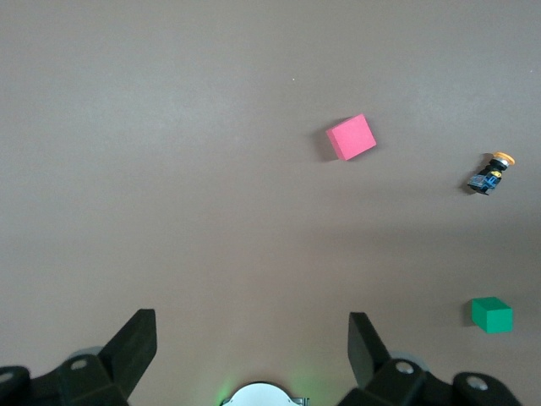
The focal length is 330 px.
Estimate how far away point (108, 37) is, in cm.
58.9
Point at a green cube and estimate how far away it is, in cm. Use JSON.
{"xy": [491, 313], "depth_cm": 62.7}
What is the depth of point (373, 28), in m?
0.582
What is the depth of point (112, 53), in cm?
59.4
